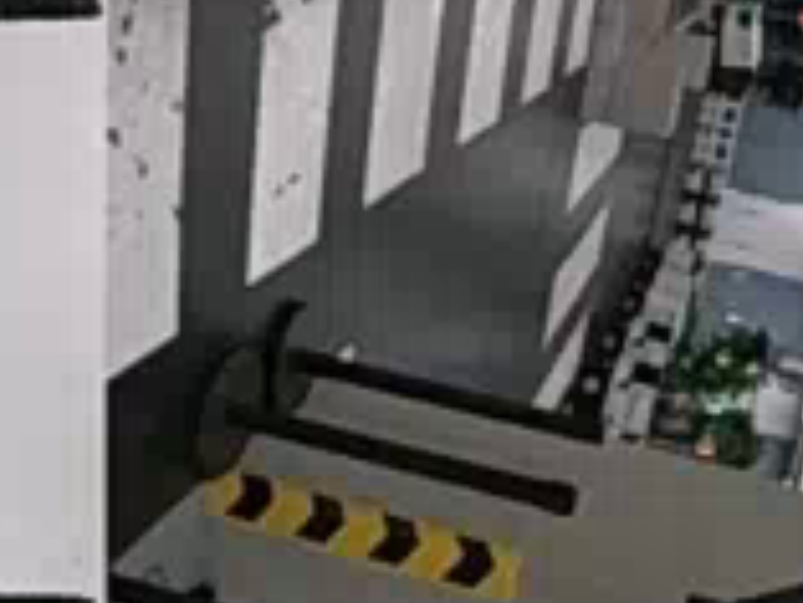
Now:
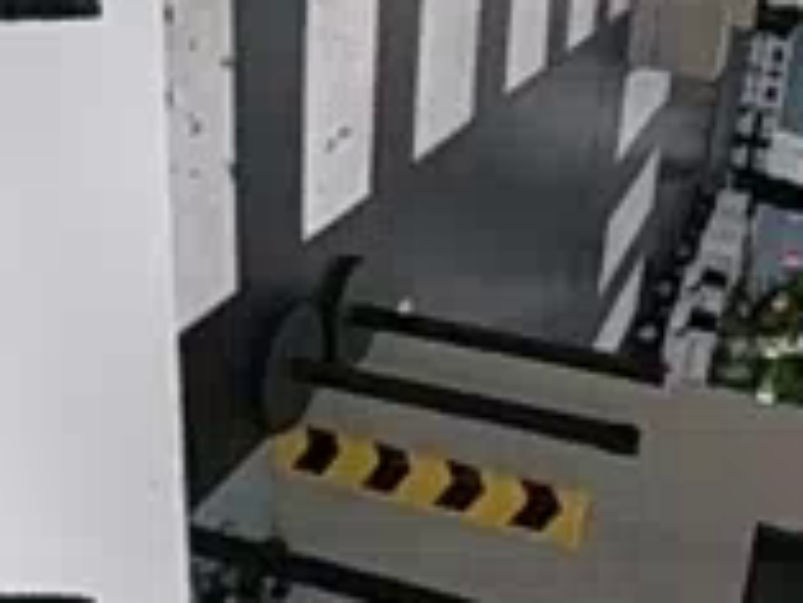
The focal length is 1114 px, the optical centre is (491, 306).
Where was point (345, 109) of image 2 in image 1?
[296, 155]
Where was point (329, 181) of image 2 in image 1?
[277, 225]
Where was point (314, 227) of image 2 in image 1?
[259, 271]
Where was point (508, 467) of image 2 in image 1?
[443, 522]
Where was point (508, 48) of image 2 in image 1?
[463, 100]
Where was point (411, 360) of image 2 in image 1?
[350, 409]
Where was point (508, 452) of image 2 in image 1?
[443, 507]
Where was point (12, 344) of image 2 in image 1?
out of view
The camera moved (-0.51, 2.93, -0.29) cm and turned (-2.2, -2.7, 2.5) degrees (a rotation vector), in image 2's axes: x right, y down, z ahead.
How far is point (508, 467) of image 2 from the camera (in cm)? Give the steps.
Same point in image 1: (443, 522)
Lens distortion: small
With the camera's turn undone = (443, 522) rotated by (2.2, 2.7, -2.5) degrees = (504, 479)
Disparity in y = 479 - 467 = 12 px
Pixels from centre = 479 - 306 = 173 px
Depth = (focal length · move down - pixels from centre · move ahead) / disparity = (1114 · 2.93 - 173 · (-0.29)) / 12 = (3264.02 - (-50.17)) / 12 = 3314.19 / 12 = 276.2 cm
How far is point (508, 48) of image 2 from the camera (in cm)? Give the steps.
Same point in image 1: (463, 100)
Lens distortion: small
With the camera's turn undone = (463, 100) rotated by (2.2, 2.7, -2.5) degrees = (506, 56)
Disparity in y = 56 - 48 = 8 px, too small to triangulate
Depth by eye ≈ 411.2 cm
